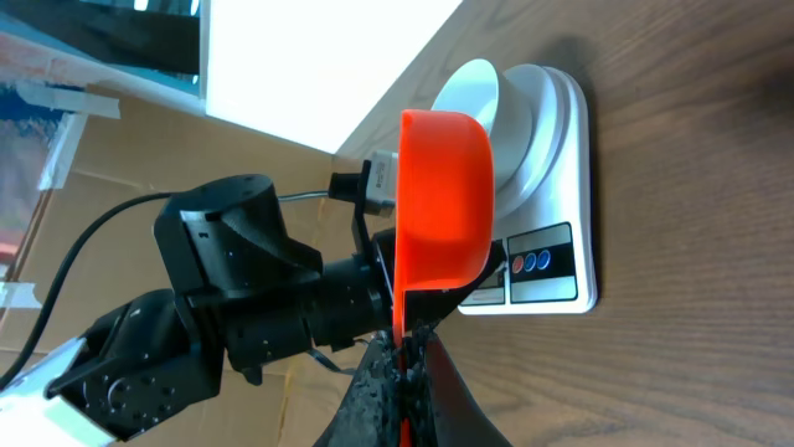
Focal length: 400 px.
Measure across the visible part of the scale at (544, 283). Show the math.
Physical span ≈ 21.9 cm
Opposite edges: (508, 69), (520, 313)
Span in the image = √((520 − 508)² + (313 − 69)²) = 244 px
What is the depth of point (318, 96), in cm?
90.5
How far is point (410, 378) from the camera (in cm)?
7.7
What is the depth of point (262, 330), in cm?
25.3
